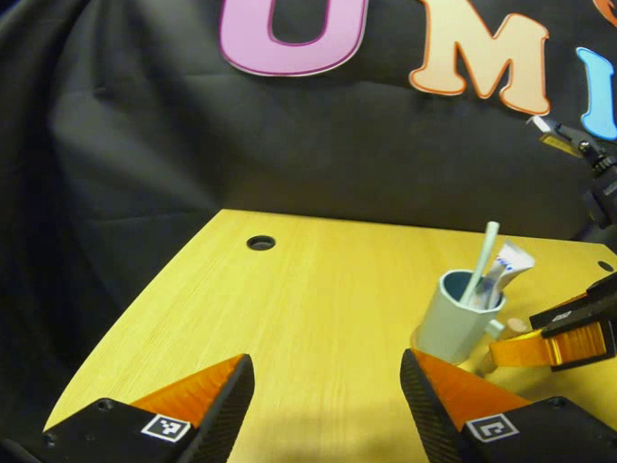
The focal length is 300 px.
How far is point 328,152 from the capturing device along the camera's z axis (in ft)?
1.76

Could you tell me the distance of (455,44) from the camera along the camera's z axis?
38.4cm

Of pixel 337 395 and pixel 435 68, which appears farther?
pixel 435 68

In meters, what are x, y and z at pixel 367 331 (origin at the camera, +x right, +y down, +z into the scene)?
(0.074, 0.147, 0.347)

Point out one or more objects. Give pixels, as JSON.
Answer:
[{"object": "tube", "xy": [508, 270]}]

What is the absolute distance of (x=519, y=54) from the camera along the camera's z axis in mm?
365

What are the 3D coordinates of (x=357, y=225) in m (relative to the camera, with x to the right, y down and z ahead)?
(0.105, -0.014, 0.609)

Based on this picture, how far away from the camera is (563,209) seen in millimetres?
537

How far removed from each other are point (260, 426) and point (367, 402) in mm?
114

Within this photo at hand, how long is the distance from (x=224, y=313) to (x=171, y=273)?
142 mm

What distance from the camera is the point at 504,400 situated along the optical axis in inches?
2.94

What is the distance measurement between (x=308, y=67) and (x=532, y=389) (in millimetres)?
653

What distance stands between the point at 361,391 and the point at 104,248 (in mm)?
751

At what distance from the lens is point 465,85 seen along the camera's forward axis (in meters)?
0.43

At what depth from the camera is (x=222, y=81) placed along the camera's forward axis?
0.46m

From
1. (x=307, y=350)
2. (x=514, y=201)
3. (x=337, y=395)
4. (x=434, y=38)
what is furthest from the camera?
(x=514, y=201)

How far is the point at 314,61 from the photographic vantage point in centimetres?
43.2

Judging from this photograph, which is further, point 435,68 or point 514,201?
point 514,201
